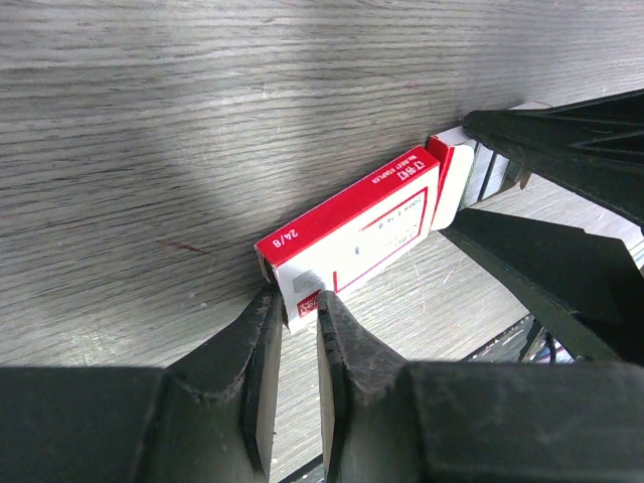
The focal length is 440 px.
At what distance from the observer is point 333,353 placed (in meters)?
0.09

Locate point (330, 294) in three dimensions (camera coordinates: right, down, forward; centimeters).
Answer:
(0.2, 1.6, 13.2)

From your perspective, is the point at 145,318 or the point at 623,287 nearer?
the point at 145,318

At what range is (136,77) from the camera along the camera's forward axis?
0.09 meters

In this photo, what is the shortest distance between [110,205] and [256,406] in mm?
56

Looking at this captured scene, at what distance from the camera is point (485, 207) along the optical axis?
226mm

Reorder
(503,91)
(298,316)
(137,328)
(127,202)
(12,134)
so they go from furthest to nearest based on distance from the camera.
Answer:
(503,91) → (298,316) → (137,328) → (127,202) → (12,134)

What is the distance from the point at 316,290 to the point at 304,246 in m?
0.02

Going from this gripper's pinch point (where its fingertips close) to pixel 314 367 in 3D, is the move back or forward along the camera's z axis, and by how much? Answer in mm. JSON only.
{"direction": "forward", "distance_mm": 51}

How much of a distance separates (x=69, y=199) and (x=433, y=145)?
4.64 inches

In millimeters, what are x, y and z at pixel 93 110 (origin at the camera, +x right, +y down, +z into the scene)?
(-45, -26, 83)

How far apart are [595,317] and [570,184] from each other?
48mm

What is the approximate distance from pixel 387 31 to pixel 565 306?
109 millimetres

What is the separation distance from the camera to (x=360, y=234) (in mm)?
141

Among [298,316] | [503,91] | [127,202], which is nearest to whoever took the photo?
[127,202]

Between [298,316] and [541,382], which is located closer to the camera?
[541,382]

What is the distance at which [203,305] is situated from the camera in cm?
13.2

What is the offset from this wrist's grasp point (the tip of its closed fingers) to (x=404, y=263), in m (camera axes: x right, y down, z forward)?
(0.046, -0.009, 0.052)

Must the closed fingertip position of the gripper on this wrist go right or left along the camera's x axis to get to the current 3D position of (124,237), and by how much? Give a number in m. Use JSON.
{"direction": "left", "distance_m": 0.038}

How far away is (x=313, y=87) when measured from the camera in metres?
0.12

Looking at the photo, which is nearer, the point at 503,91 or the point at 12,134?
the point at 12,134

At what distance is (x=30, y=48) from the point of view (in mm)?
72

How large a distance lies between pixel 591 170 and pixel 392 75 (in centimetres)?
6.5

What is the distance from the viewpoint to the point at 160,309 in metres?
0.12

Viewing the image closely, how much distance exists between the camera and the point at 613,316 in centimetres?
15.0

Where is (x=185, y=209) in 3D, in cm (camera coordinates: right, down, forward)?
(-3.5, -0.8, 10.9)

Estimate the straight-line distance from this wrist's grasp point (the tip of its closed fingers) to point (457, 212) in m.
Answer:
0.08
